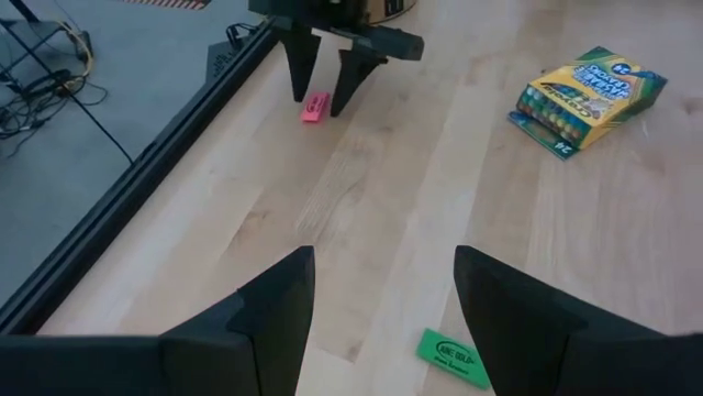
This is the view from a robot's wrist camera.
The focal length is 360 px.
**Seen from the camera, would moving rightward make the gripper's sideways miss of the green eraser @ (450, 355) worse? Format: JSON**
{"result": "no"}

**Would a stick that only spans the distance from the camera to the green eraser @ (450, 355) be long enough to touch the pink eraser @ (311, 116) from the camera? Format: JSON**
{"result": "no"}

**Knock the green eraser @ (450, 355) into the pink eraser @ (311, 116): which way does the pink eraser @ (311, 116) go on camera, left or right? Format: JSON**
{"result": "left"}

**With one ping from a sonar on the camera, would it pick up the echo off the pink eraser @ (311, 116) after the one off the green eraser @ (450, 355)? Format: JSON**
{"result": "yes"}

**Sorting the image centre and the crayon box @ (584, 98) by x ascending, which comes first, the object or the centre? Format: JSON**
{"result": "the centre"}

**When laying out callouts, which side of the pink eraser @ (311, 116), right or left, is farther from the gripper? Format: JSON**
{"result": "left"}

